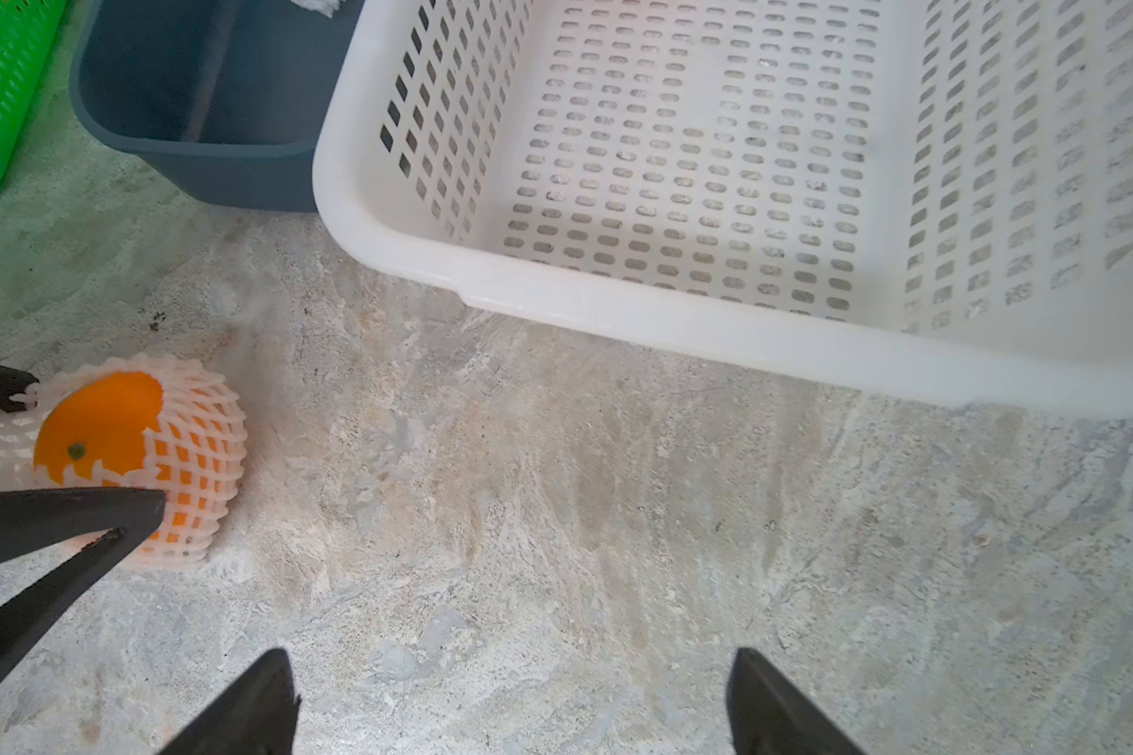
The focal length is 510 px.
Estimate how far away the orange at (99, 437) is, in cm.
21.9
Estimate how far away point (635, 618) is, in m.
0.226
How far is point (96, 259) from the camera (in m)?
0.306
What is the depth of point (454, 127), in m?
0.233
